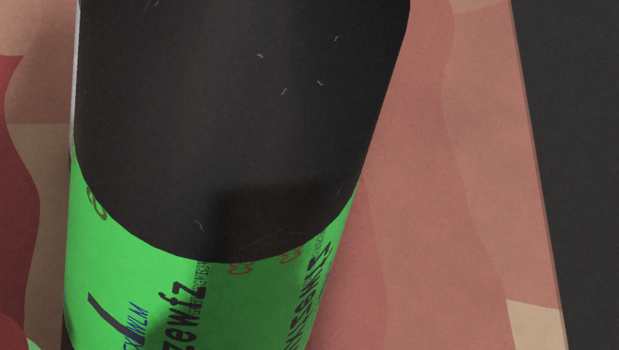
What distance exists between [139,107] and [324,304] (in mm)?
243

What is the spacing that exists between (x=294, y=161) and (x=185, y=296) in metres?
0.082

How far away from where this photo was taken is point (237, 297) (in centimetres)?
57.4

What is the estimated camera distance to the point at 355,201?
75.0cm

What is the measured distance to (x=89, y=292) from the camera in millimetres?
608

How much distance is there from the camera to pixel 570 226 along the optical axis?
147.9cm

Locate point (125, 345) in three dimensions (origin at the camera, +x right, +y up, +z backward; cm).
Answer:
(-5.9, -5.5, -61.5)

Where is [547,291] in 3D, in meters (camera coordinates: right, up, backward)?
(0.093, -0.045, -0.741)

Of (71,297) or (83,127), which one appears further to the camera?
(71,297)

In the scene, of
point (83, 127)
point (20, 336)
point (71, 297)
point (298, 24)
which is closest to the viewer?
point (298, 24)

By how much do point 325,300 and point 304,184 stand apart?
208 millimetres

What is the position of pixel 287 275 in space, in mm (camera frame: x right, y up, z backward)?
(-6, -30, -574)

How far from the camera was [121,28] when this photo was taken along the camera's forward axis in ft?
1.597

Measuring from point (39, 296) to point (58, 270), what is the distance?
0.013m

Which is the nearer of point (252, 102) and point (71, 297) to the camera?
point (252, 102)

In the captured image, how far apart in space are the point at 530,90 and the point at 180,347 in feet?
3.180

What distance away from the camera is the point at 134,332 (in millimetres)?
604

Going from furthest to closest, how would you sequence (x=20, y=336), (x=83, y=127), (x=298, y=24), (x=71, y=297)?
(x=71, y=297)
(x=20, y=336)
(x=83, y=127)
(x=298, y=24)

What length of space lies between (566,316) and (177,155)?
967mm

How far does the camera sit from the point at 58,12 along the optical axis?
2.545 ft

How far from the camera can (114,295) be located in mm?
593

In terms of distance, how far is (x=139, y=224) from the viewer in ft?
1.793

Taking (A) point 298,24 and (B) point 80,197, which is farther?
(B) point 80,197
